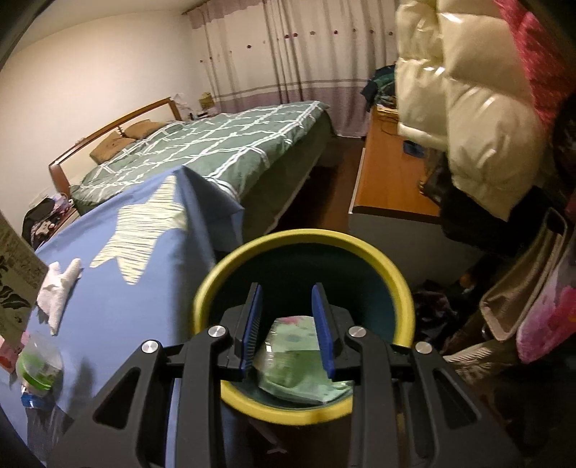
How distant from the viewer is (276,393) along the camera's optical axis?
242 millimetres

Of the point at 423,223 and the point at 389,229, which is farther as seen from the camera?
the point at 389,229

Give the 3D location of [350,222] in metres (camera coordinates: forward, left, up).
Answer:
(0.551, -0.164, 0.035)

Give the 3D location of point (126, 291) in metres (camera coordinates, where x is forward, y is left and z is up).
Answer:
(0.193, 0.176, -0.061)

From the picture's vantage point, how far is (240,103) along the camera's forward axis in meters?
2.680

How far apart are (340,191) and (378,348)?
5.783ft

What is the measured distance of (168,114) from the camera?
2332 millimetres

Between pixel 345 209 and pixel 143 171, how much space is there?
4.573 ft

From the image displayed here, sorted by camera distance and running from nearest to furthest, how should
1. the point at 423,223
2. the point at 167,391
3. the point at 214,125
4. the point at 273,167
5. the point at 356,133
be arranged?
the point at 167,391 < the point at 423,223 < the point at 273,167 < the point at 214,125 < the point at 356,133

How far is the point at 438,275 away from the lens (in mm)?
529

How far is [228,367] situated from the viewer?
0.063 metres

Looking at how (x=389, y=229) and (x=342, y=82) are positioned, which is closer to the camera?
(x=389, y=229)

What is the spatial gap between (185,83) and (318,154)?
8.223 feet

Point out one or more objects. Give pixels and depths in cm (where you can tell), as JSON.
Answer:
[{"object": "green-lidded cup", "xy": [38, 363]}, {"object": "white cloth", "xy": [59, 284]}, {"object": "green packet", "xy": [292, 359], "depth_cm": 25.6}, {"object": "bin", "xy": [305, 238], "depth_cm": 28.6}]

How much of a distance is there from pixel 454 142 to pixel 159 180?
455 mm

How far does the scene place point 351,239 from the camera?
0.264 meters

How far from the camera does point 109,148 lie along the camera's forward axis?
1612 millimetres

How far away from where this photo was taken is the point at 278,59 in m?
2.140
